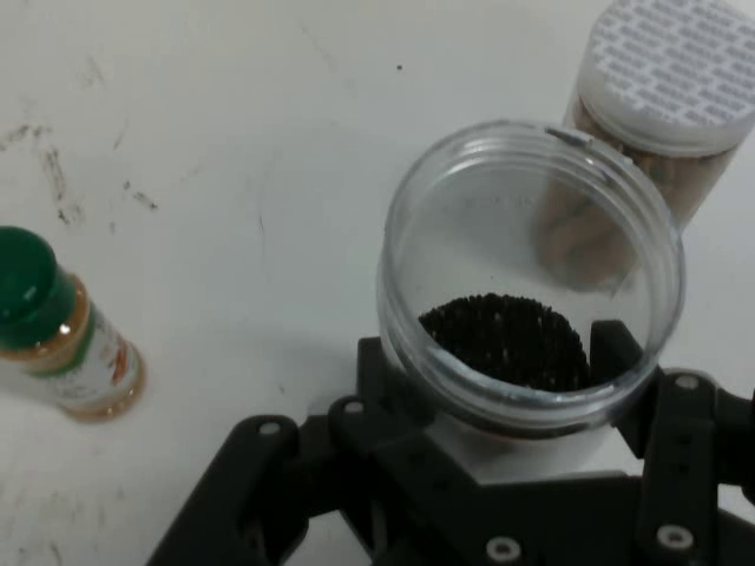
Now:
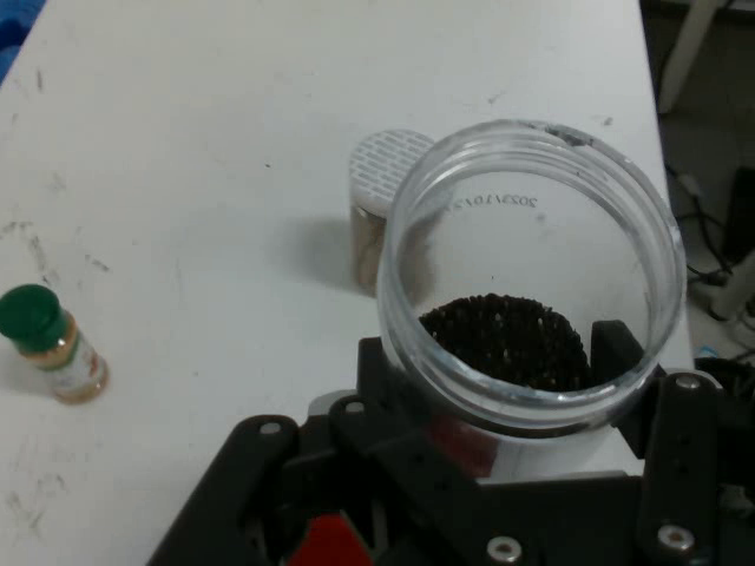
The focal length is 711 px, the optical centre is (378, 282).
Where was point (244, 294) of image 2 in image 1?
[360, 261]
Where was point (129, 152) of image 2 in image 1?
[196, 35]
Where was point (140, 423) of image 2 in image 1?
[191, 462]
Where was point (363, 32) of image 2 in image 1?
out of view
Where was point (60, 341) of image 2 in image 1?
[63, 327]
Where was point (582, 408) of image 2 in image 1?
moved
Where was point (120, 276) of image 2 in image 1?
[174, 219]
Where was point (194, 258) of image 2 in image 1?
[284, 199]
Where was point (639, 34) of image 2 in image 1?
out of view
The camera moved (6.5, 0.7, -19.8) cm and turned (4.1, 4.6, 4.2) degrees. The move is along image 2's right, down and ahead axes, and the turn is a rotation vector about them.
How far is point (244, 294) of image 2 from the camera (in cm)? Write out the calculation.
Match in image 1: (360, 261)
Lens distortion: small
Without the rotation = (360, 261) rotated by (-4.1, -4.6, -4.2) degrees = (303, 315)
Shift in x = 303 - 244 = 59 px
Pixels from centre = 303 - 378 = -75 px
Depth = (focal length * move right - pixels from centre * move ahead) / shift = (711 * 6.5 - (-75) * (-19.8)) / 59 = (4621.5 - 1485) / 59 = 3136.5 / 59 = 53.2 cm
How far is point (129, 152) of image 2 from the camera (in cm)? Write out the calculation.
Match in image 1: (196, 35)
Lens distortion: small
Without the rotation = (196, 35) rotated by (-4.1, -4.6, -4.2) degrees = (122, 101)
Shift in y = 101 - 152 = -51 px
Pixels from centre = 101 - 282 = -181 px
Depth = (focal length * move down - pixels from centre * move ahead) / shift = (711 * 0.7 - (-181) * (-19.8)) / (-51) = (497.7 - 3583.8) / (-51) = -3086.1 / (-51) = 60.5 cm
